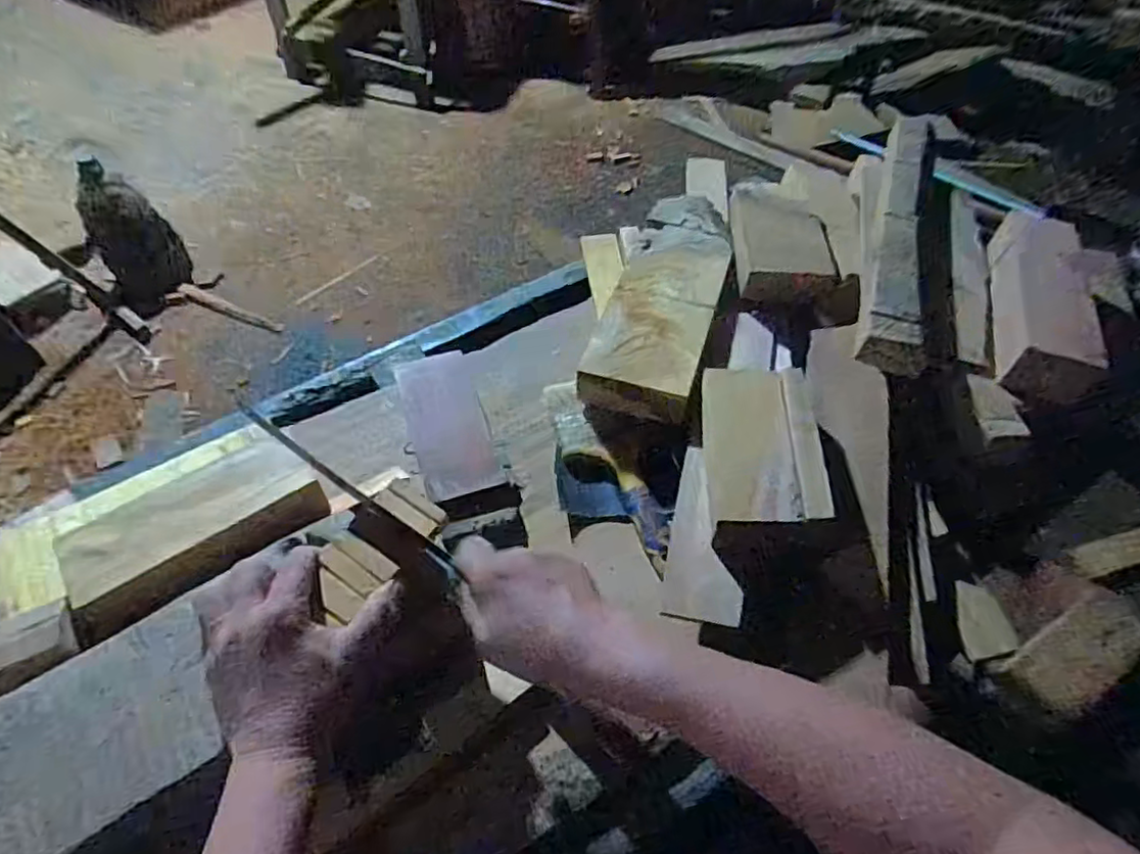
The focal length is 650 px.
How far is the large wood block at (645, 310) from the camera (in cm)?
65.9
